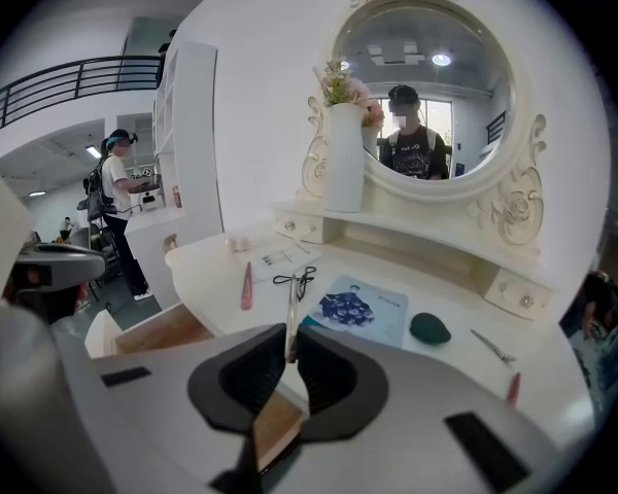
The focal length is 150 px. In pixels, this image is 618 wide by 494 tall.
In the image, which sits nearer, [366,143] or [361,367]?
[361,367]

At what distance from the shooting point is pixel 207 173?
80.5 centimetres

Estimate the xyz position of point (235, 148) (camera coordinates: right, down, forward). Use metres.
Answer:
(-0.364, -0.503, 0.664)

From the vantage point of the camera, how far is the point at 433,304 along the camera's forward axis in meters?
0.208

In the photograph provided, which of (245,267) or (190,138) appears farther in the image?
(190,138)

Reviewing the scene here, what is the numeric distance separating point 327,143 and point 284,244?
12.02 inches

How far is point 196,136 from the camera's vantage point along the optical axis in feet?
2.182

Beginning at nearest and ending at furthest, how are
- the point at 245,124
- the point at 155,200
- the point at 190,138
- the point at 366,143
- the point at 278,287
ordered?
the point at 278,287 → the point at 366,143 → the point at 245,124 → the point at 190,138 → the point at 155,200

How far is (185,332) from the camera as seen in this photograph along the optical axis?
0.847 feet

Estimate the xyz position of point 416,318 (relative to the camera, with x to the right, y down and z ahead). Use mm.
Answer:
(146, 95, 177)

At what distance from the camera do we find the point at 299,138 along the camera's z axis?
451 mm

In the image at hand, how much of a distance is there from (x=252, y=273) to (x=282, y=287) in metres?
0.069

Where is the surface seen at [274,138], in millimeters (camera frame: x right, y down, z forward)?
(-123, -410, 509)

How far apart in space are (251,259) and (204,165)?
0.872 m

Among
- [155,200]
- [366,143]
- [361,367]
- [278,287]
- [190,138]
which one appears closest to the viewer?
[361,367]

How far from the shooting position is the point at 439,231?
28.2 centimetres

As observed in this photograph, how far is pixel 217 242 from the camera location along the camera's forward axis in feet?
1.287

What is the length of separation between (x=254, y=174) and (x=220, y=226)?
549 mm

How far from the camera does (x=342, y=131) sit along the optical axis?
288 millimetres

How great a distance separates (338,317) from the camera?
7.36 inches

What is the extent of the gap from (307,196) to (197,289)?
0.404m

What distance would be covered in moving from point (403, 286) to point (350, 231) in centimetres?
23.3

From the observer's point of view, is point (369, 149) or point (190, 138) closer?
point (369, 149)
